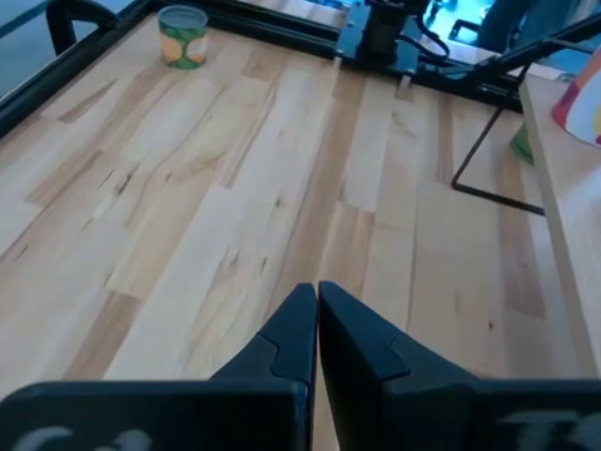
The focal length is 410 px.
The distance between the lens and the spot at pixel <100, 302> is 0.32 m.
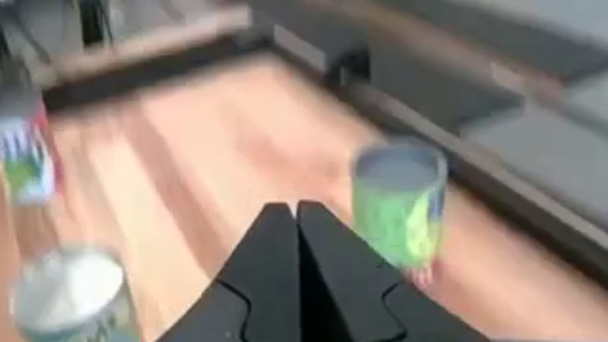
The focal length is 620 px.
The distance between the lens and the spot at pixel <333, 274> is 0.08 m.
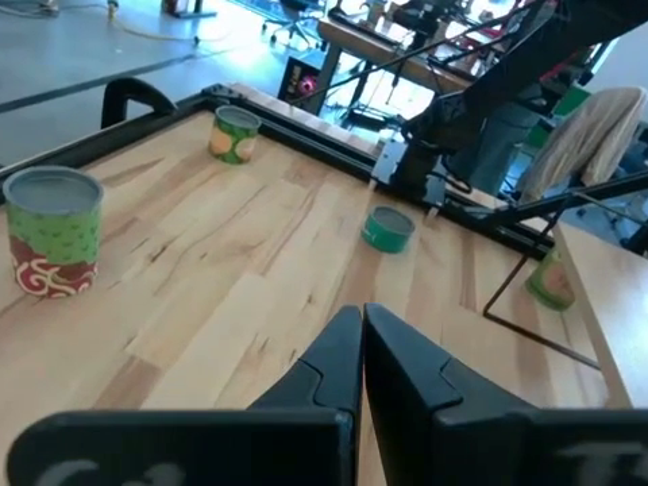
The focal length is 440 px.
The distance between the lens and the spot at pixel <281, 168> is 0.67 m.
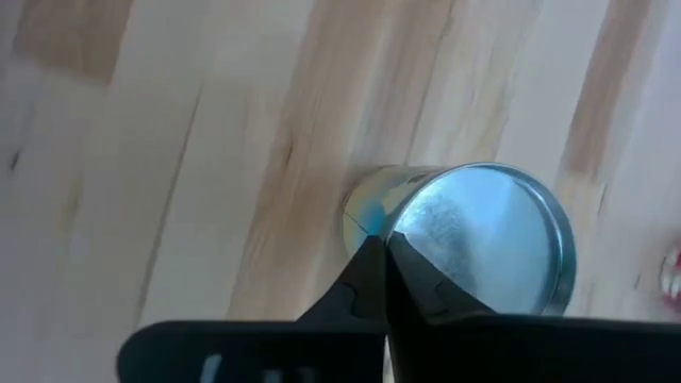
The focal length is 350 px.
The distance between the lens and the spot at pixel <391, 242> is 0.10 m.
